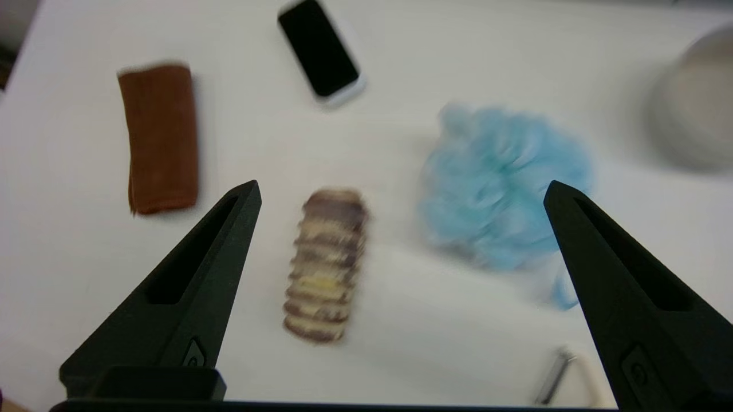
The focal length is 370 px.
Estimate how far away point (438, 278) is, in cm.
38.7
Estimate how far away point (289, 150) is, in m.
0.456
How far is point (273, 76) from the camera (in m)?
0.484
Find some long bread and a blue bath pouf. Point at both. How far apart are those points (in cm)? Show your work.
Long bread: pixel (327, 265), depth: about 36.3 cm
Blue bath pouf: pixel (503, 186), depth: about 29.3 cm
Gap in the image plane: about 16.5 cm
Depth gap = 36.3 - 29.3 = 7.0 cm
Distance = sqrt(gap in the image plane^2 + depth gap^2) = sqrt(16.5^2 + 7.0^2) = 17.9 cm
